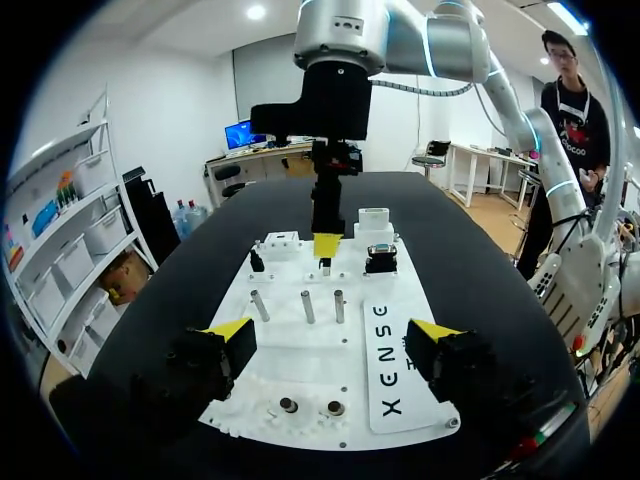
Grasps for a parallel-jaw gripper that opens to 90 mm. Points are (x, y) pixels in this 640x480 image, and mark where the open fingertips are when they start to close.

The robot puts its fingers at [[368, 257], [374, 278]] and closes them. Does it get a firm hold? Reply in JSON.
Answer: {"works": true}

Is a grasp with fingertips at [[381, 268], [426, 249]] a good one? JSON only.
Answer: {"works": false, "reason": "finger_hits_object"}

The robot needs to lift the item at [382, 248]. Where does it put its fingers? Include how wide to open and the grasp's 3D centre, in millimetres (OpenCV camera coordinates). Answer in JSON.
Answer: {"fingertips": [[348, 269], [412, 265]], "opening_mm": 82, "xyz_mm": [64, 29, 256]}

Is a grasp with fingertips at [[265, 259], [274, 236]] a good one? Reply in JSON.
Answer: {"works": true}

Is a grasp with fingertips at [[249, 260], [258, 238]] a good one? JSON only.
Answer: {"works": false, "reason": "misses"}

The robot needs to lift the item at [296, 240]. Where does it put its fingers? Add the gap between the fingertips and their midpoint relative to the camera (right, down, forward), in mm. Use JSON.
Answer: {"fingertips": [[259, 252], [304, 240]], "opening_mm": 76, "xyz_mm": [-78, 3, 341]}

